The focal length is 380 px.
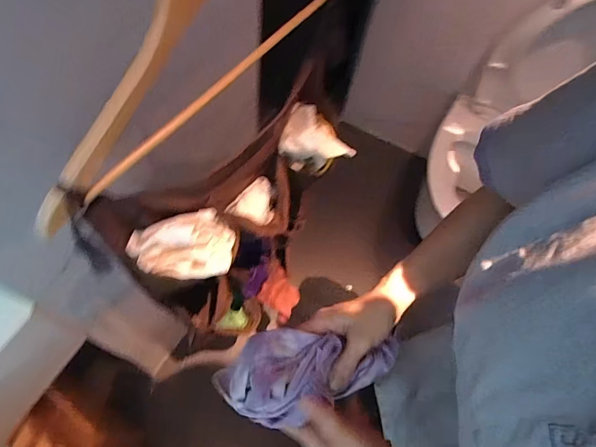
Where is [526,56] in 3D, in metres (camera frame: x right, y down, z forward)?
(0.685, -0.506, 1.217)

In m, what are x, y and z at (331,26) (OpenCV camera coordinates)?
(0.102, -0.617, 1.206)

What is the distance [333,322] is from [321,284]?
0.993 metres

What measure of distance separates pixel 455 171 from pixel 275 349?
4.011 ft

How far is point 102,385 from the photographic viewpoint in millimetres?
1110

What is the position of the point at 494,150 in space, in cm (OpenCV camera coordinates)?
(18.1, -6.8, 37.2)

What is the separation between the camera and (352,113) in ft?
5.567

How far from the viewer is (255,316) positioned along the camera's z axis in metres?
0.914

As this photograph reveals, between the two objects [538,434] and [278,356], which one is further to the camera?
[278,356]

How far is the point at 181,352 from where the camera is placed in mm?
1273

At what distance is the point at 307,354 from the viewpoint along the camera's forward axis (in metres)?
0.415

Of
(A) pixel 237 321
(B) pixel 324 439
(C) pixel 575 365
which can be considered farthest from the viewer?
(A) pixel 237 321

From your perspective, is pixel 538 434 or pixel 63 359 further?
pixel 63 359

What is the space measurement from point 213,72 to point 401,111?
3.865 feet

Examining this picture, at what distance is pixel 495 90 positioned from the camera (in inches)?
52.27

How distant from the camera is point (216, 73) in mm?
624

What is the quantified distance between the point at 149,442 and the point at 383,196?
1292 millimetres

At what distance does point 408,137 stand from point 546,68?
1.910 ft

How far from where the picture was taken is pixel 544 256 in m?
0.262

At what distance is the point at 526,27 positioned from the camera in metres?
1.139

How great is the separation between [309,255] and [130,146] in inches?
45.24

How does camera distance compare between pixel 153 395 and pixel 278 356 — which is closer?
pixel 278 356

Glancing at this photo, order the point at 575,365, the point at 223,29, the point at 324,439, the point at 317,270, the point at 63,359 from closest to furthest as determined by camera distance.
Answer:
the point at 575,365, the point at 324,439, the point at 223,29, the point at 63,359, the point at 317,270
